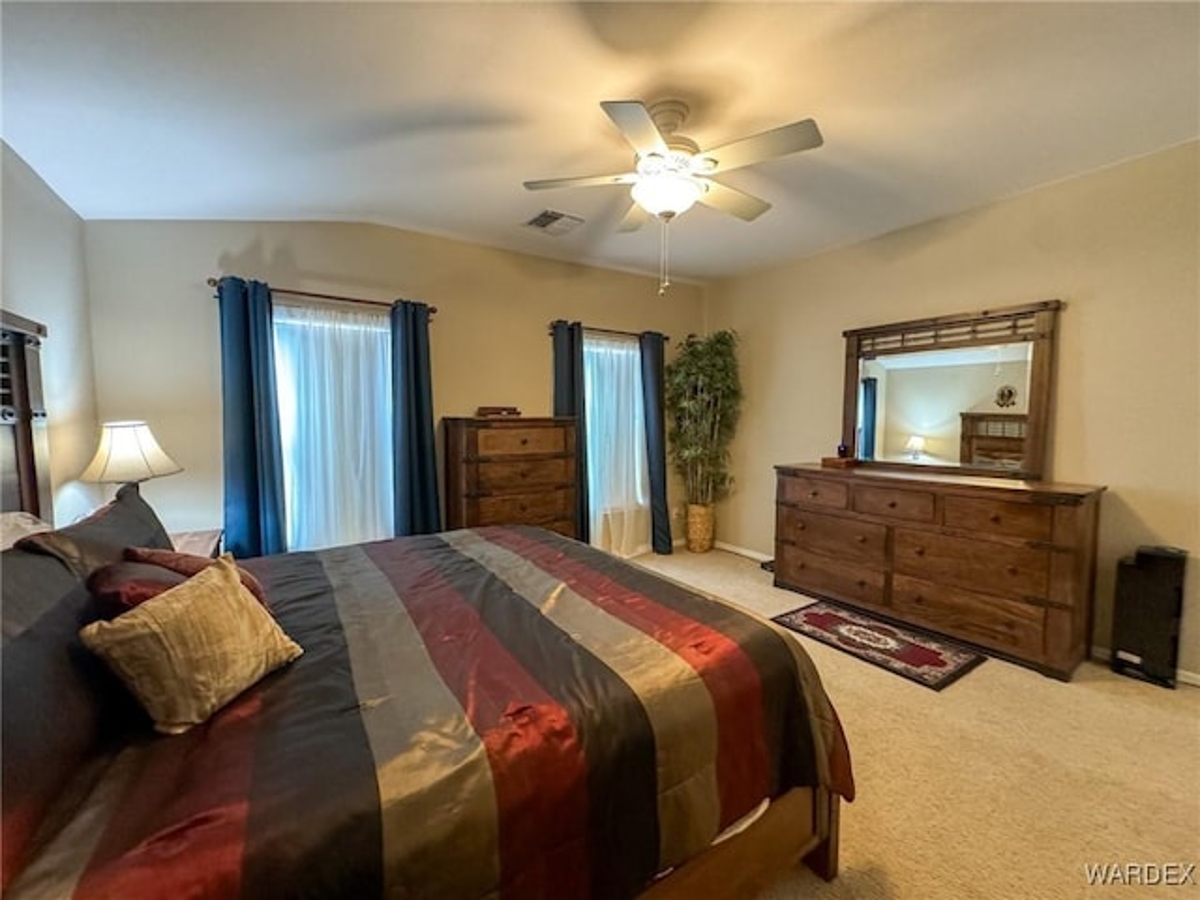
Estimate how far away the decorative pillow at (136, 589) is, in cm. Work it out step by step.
Opposite edges: (98, 616), (181, 574)
Physical span: about 20.9 cm
Span in the image = sqrt((181 - 98)^2 + (616 - 574)^2) = 93 px
Focal length: about 510 px
Distance from the camera = focal length * physical span / span in the image = 510 * 20.9 / 93 = 114.6 cm
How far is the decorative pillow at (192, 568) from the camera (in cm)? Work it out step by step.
Opposite edges: (125, 550), (265, 593)
Physical span: about 39.7 cm
Span in the image = sqrt((265 - 125)^2 + (593 - 550)^2) = 146 px
Distance from the camera = focal length * physical span / span in the image = 510 * 39.7 / 146 = 138.7 cm
